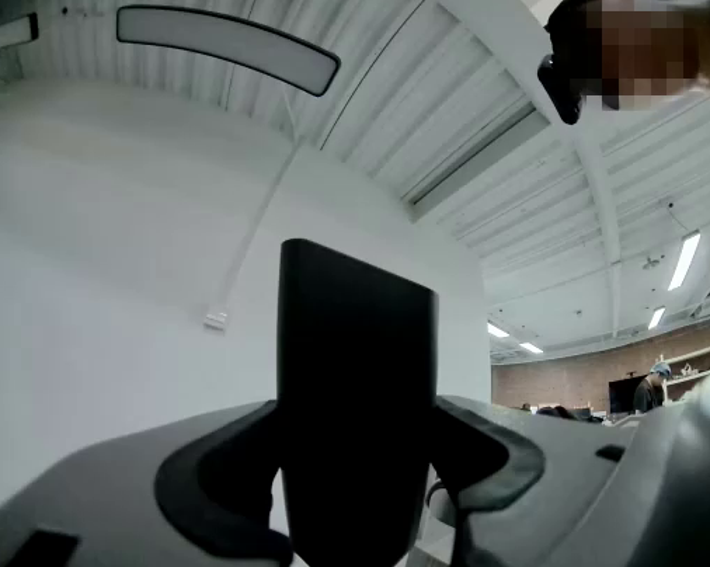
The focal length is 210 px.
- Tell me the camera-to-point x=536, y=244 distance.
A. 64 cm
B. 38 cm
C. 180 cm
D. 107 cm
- C. 180 cm
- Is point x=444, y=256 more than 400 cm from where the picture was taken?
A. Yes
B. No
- B. No
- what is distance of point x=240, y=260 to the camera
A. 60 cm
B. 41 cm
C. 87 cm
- C. 87 cm
